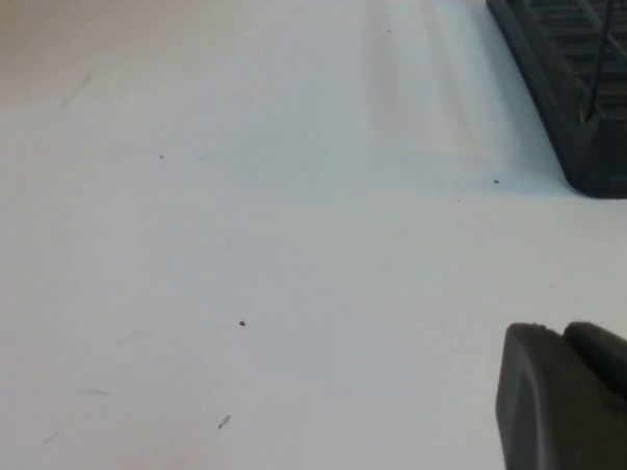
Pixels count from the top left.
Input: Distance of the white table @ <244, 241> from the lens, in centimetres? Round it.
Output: 31 cm.
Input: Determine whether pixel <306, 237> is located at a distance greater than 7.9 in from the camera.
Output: Yes.
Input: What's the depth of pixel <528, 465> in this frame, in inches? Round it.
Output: 3 in.
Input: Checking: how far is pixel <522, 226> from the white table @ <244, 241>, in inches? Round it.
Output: 5 in.
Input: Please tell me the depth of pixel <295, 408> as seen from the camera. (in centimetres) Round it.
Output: 24 cm.
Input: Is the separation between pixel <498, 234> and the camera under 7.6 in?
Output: No.
